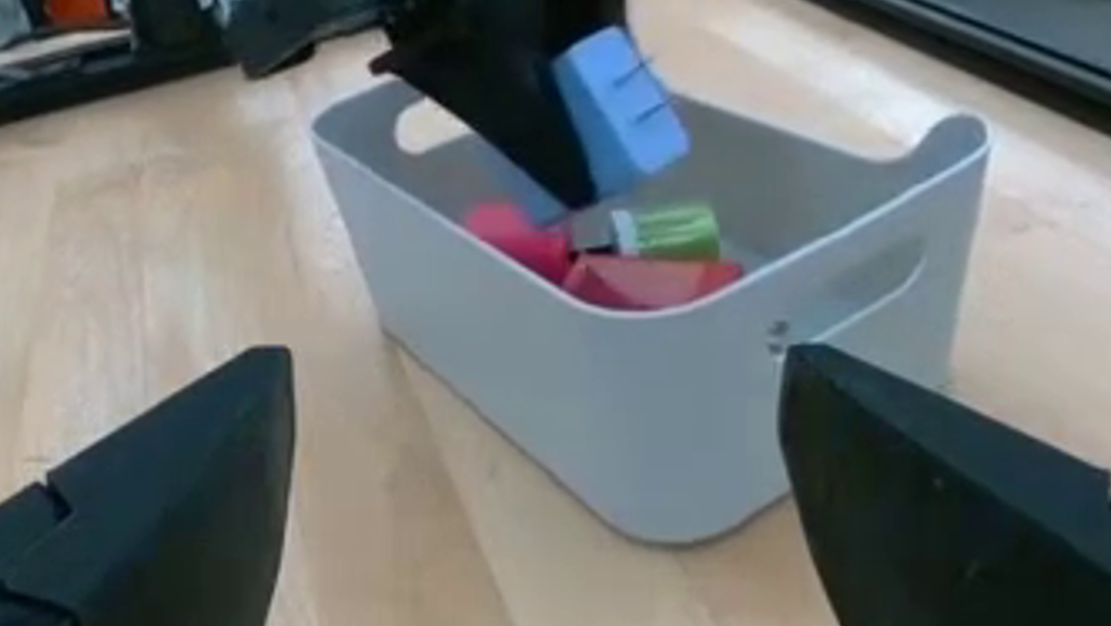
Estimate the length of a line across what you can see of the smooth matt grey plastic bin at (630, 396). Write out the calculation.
Real size ≈ 18.5 cm
Edges: (377, 305), (952, 333)
Apparent size = √((952 - 377)² + (333 - 305)²) = 576 px
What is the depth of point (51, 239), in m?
0.540
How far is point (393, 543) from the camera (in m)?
0.311
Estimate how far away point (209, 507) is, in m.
0.078
